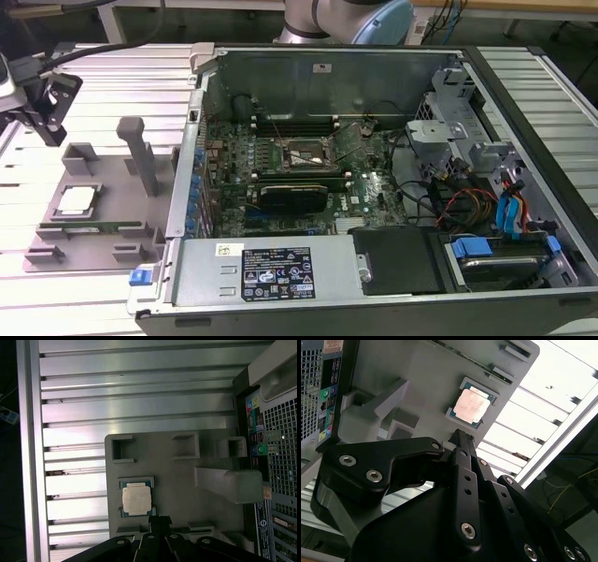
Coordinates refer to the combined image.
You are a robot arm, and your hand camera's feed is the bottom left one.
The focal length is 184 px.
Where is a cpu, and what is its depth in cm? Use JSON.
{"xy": [136, 498], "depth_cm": 27.8}
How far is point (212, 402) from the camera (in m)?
0.308
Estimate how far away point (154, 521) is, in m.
0.151
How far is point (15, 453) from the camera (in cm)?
108.7
